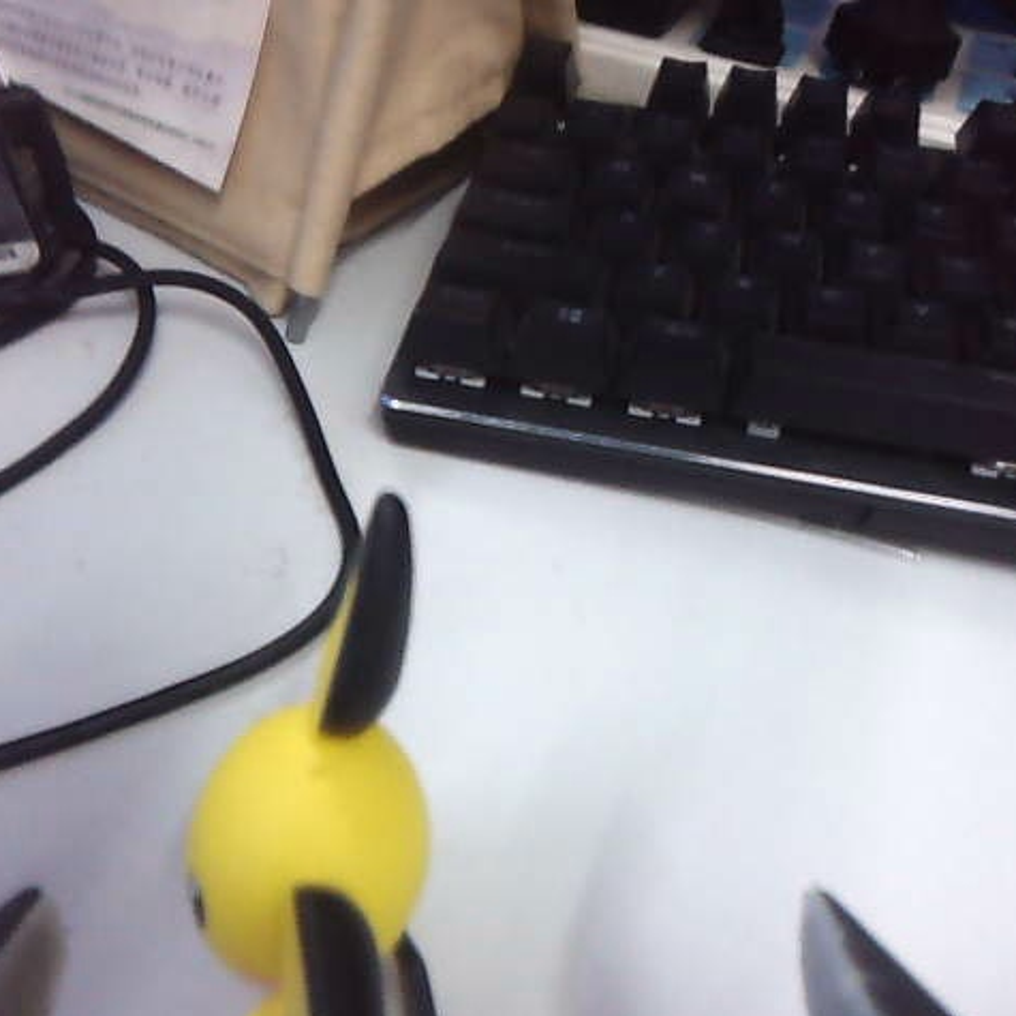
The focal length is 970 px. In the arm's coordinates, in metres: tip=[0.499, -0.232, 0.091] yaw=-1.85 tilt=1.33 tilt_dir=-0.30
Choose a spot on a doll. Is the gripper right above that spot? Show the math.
Doll: pixel (309, 843)
Spot straight below the gripper: (421, 938)
Gap right in the image ≈ -0.013 m
Gap up in the image ≈ 0.010 m
Image right, in the arm's axes = (cos(yaw), sin(yaw)) = (cos(-1.85), sin(-1.85)) = (-0.276, -0.961)
Image up, in the arm's axes = (-sin(yaw), cos(yaw)) = (0.961, -0.276)
Move = gap right × image right + gap up × image up = -0.013 × (-0.276, -0.961) + 0.010 × (0.961, -0.276) = (0.013, 0.010) m
New position = tip + move = (0.499, -0.232) + (0.013, 0.010) = (0.512, -0.222) m
Distance to move = √(0.013² + 0.010²) = 0.016 m
Lined up (within 0.02 m)? 0.016 < 0.02, so yes
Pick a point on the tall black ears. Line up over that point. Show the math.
Tall black ears: pixel (371, 621)
Spot straight below the gripper: (421, 938)
Gap right in the image ≈ -0.008 m
Gap up in the image ≈ 0.029 m
Image right, in the arm's axes = (cos(yaw), sin(yaw)) = (cos(-1.85), sin(-1.85)) = (-0.276, -0.961)
Image up, in the arm's axes = (-sin(yaw), cos(yaw)) = (0.961, -0.276)
Move = gap right × image right + gap up × image up = -0.008 × (-0.276, -0.961) + 0.029 × (0.961, -0.276) = (0.030, 0.000) m
New position = tip + move = (0.499, -0.232) + (0.030, 0.000) = (0.529, -0.232) m
Distance to move = √(0.030² + 0.000²) = 0.030 m
Lined up before the move (within 0.02 m)? 0.030 ≥ 0.02, so no
